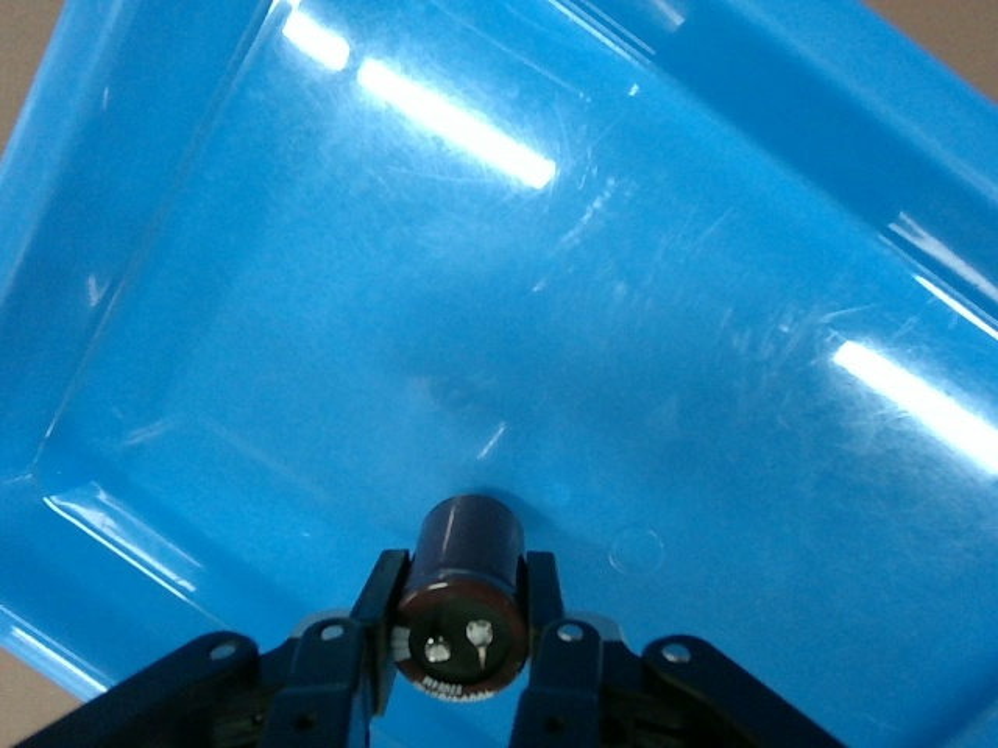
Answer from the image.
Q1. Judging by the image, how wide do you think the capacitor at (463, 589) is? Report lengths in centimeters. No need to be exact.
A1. Somewhere near 3cm.

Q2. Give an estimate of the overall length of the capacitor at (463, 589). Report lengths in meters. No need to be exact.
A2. It measures roughly 0.05m.

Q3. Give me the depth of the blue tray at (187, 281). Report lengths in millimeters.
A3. Depth: 179mm.

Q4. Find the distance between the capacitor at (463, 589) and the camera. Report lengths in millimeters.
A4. 127mm, roughly.

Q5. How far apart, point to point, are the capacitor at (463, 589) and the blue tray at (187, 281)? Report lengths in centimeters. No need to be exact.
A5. Looks like 12cm.

